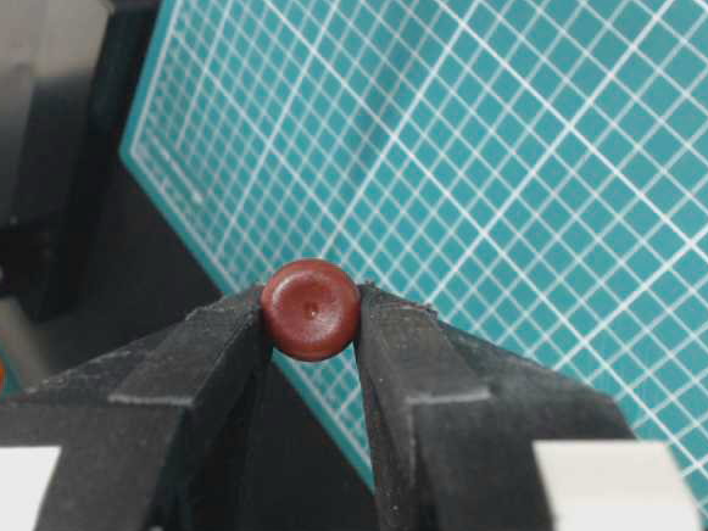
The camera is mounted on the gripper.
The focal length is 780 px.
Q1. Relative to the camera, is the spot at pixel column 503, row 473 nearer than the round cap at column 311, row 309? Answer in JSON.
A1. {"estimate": true}

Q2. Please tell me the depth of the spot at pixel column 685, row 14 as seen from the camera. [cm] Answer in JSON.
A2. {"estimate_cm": 21.2}

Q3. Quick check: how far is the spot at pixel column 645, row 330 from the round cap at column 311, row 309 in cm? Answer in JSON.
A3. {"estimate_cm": 14.3}

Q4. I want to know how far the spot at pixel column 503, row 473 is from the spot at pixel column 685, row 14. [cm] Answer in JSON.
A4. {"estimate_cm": 18.5}

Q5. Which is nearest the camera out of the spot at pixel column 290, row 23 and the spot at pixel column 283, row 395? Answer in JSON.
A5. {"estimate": "spot at pixel column 290, row 23"}

